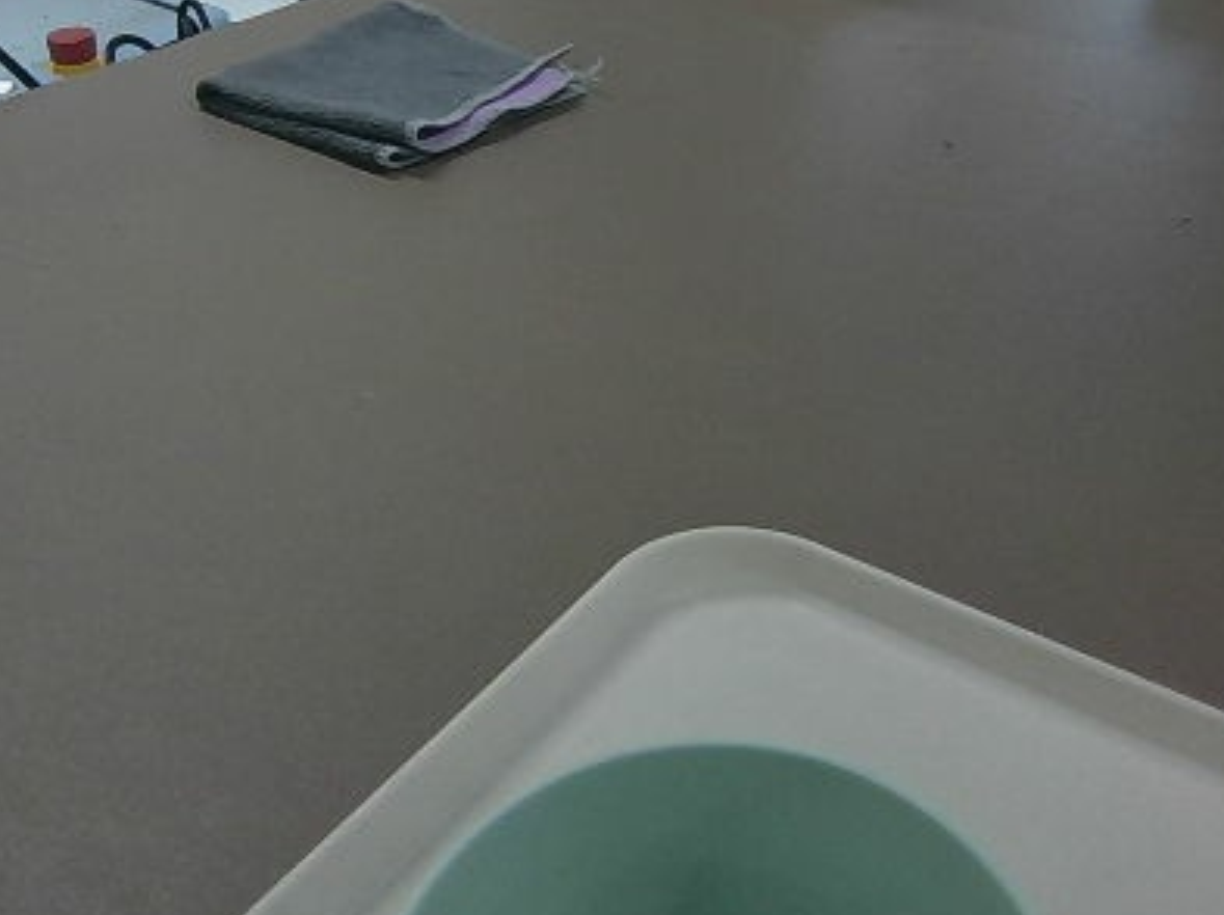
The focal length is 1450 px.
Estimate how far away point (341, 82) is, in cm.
60.3
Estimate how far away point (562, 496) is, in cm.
37.4
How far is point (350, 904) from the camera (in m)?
0.26
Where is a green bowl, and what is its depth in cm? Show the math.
Location: (664, 863)
Endpoints: (446, 866), (985, 866)
Apparent size = 985 - 446 = 539 px
Actual size ~ 8.3 cm
Distance from the camera = focal length * actual size / apparent size = 1450 * 8.3 / 539 = 22.3 cm
